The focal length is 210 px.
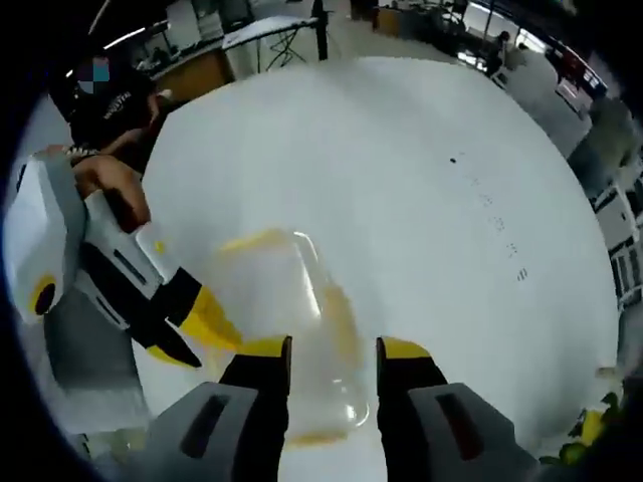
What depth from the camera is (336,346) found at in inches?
8.11

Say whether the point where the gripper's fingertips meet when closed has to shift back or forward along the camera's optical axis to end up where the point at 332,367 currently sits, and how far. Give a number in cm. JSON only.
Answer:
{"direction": "forward", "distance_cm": 7.0}

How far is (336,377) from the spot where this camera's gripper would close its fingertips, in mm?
107

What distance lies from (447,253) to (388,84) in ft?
1.405

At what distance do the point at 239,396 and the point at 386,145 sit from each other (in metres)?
0.351

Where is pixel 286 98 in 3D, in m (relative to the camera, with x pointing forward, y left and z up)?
(0.374, 0.093, 0.314)

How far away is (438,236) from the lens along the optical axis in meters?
0.246

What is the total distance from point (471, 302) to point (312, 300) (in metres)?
0.193

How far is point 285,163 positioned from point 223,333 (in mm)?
255

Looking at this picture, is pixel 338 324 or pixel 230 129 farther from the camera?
pixel 230 129

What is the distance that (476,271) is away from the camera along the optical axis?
0.744 ft

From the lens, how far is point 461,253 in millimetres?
237

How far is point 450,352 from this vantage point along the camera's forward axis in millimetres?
194

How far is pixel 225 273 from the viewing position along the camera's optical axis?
0.783ft

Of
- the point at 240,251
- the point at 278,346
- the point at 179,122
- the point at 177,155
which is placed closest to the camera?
the point at 278,346

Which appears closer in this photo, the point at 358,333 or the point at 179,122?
the point at 358,333

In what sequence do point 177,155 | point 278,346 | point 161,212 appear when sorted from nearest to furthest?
point 278,346 < point 161,212 < point 177,155

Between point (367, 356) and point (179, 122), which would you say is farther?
point (179, 122)

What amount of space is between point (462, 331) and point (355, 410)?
0.499 feet

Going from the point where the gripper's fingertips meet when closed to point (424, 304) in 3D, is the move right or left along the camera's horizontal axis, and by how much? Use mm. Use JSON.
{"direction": "right", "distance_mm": 95}

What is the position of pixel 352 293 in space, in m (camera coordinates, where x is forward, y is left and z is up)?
(0.226, -0.024, -0.053)

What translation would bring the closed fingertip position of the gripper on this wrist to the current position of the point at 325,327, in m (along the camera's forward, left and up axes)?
(0.086, 0.016, -0.033)

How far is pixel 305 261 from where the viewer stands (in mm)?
241

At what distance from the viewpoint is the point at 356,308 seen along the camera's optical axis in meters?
0.220

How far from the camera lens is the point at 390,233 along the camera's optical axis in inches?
9.84

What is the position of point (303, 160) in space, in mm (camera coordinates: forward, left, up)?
(298, 39, 126)

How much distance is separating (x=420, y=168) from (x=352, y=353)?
0.890 feet
